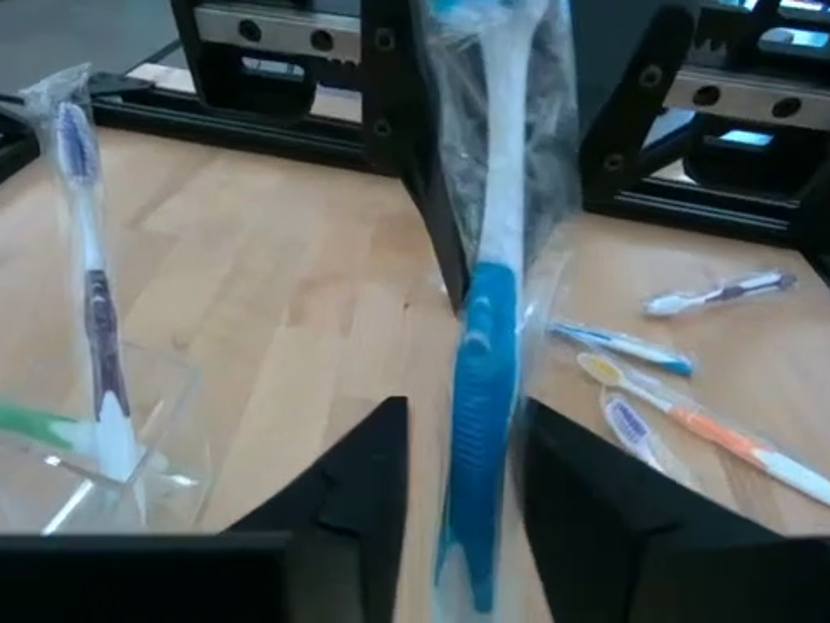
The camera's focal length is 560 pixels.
How far do the arm's fingertips sit from the blue toothbrush @ column 474, row 416? Roughly is fine. 18 millimeters
